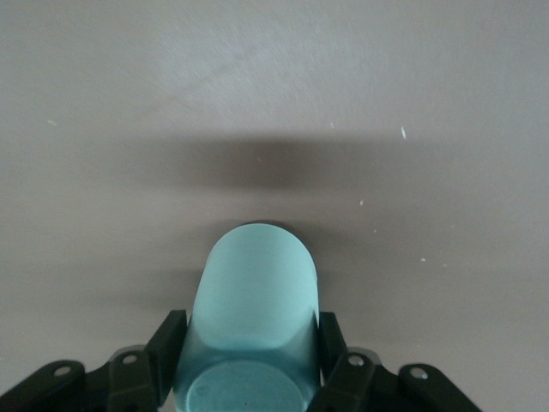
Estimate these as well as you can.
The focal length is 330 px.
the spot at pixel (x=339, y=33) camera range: 6.8 inches
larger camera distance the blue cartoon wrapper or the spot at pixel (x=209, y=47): no blue cartoon wrapper in this image
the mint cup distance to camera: 5.0 inches
